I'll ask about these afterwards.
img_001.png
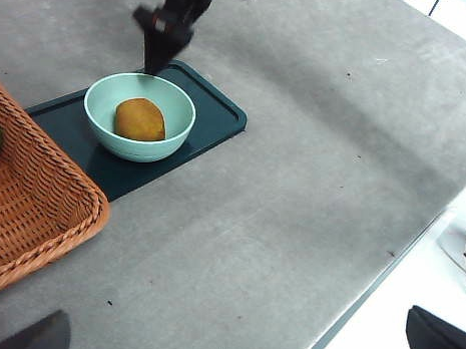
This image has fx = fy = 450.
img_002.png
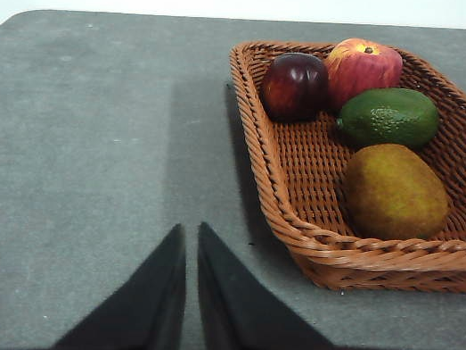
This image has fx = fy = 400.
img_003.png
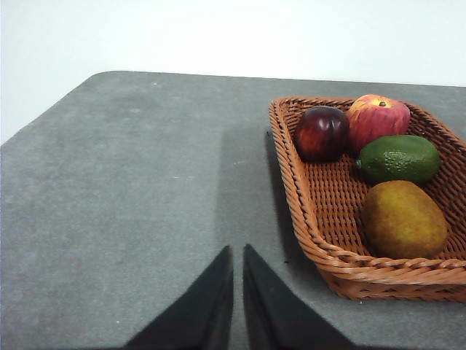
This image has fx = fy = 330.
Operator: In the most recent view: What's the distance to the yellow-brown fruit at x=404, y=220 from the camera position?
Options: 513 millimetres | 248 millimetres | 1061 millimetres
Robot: 248 millimetres
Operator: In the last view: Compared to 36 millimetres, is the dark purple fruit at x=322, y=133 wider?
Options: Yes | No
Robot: Yes
